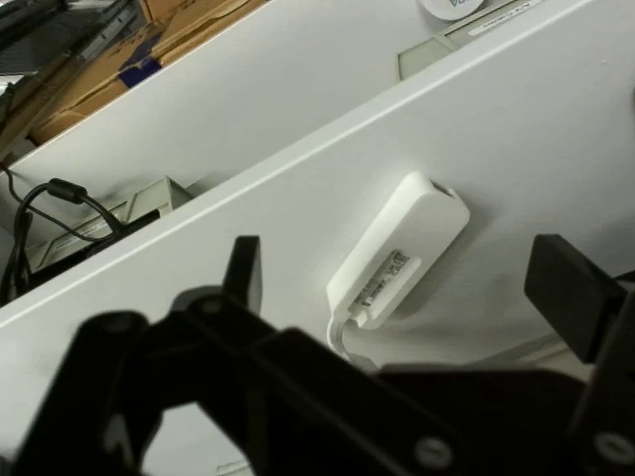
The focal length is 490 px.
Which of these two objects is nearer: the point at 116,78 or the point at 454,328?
the point at 454,328

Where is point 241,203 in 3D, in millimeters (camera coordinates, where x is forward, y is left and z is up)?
(207, 32, 15)

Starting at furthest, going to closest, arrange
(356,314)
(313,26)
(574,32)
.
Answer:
1. (313,26)
2. (356,314)
3. (574,32)

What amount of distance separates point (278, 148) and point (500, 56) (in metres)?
0.362

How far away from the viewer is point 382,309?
234 mm

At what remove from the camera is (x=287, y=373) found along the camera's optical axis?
0.085 m

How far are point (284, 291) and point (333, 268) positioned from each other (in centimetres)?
2.6

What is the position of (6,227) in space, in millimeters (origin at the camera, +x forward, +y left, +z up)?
(543, 348, 12)

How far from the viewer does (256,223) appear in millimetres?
213

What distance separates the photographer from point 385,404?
77mm

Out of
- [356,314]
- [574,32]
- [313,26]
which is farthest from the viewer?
[313,26]

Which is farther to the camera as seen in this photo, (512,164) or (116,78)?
(116,78)

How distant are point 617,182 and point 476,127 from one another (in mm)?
77

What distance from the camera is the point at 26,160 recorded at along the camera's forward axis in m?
0.518

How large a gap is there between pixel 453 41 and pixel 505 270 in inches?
10.34

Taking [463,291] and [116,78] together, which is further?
[116,78]

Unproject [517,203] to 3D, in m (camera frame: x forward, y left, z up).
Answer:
(0.223, -0.091, 0.016)

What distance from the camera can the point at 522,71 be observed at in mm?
190

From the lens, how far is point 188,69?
0.482 metres

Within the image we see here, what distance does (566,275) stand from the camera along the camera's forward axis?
13.7 centimetres

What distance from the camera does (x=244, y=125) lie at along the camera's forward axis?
1.693ft

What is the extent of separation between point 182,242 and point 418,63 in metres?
0.306

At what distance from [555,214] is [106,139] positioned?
452mm
